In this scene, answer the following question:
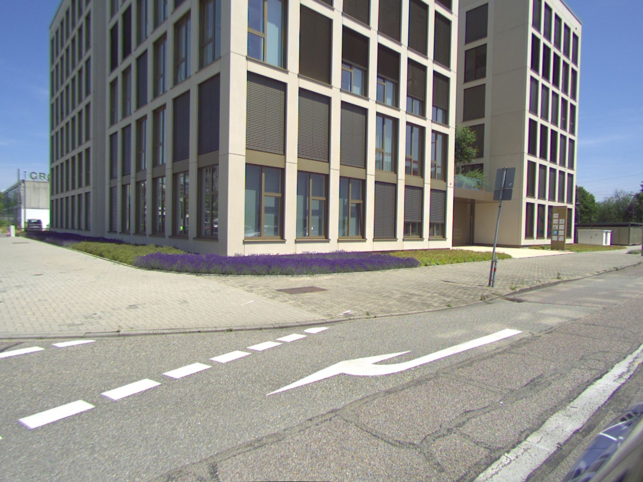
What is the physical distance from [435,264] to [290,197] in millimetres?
6976

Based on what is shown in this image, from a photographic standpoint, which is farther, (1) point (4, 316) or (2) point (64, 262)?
(2) point (64, 262)

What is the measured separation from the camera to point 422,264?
1739 centimetres

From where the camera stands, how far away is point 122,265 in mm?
13146

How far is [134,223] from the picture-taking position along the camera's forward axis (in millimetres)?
22968

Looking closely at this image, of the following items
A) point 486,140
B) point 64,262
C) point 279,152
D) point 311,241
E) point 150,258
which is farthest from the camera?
point 486,140

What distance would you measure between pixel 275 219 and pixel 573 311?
456 inches

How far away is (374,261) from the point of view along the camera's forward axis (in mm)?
14881

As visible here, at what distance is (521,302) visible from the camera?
33.1 ft

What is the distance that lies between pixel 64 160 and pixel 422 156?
1344 inches

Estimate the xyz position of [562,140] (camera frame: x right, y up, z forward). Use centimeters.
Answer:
(2350, 948, 4086)

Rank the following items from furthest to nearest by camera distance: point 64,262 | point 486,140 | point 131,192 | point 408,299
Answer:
point 486,140 > point 131,192 > point 64,262 > point 408,299

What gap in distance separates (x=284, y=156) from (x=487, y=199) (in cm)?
2619

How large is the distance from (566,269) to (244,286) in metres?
15.1

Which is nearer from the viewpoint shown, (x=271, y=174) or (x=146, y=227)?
(x=271, y=174)

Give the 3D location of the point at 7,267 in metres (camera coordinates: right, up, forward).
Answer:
(-10.12, -0.83, 12.12)

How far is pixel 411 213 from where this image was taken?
939 inches

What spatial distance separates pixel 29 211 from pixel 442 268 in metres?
64.6

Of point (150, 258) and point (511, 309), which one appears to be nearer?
point (511, 309)

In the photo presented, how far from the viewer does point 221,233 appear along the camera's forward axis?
50.7 ft

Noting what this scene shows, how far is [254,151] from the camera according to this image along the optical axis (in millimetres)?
15934

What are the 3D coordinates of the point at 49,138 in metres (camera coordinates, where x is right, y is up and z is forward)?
(-31.09, 11.25, 43.32)

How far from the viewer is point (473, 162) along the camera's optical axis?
38.2 metres
